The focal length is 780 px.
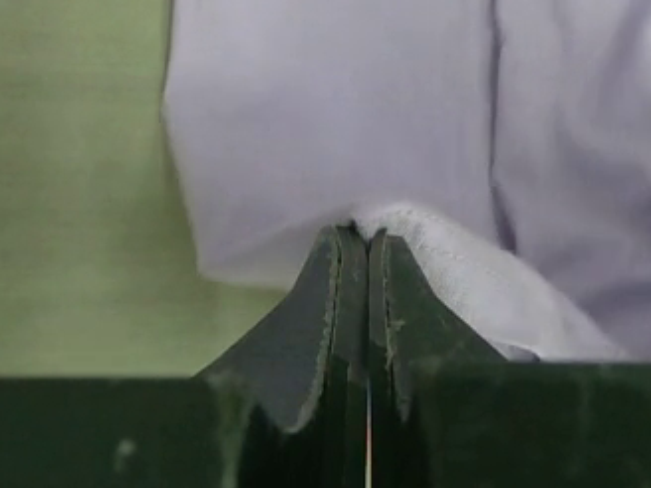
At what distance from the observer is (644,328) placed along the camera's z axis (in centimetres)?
24.2

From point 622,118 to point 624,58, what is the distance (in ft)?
0.08

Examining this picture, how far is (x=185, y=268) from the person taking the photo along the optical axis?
0.25 m

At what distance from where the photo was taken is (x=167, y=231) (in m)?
0.24

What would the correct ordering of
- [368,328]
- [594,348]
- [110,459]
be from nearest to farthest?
[110,459], [368,328], [594,348]

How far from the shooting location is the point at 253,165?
0.808ft

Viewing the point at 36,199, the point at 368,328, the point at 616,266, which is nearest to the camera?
the point at 368,328

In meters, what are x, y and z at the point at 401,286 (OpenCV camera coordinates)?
(0.011, 0.006, 0.112)

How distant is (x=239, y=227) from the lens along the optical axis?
243mm

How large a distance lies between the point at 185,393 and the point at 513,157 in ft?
0.84

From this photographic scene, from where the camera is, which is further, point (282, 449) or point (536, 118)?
point (536, 118)

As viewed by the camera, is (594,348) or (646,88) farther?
(646,88)

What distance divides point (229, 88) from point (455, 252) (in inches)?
4.36

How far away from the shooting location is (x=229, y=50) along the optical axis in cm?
24.3

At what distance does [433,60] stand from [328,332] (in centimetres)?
19.2

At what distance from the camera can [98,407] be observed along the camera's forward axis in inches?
1.37

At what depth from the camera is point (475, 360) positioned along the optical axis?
0.277 feet

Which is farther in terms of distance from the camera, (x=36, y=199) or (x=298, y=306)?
(x=36, y=199)

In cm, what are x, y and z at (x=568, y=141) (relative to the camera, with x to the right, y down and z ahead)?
(9.0, -3.8, 28.0)

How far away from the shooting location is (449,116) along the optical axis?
271 mm

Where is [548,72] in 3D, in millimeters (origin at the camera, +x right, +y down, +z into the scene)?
(82, -63, 278)

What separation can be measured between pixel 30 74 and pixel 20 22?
15mm

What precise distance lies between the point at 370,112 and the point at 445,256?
0.11m
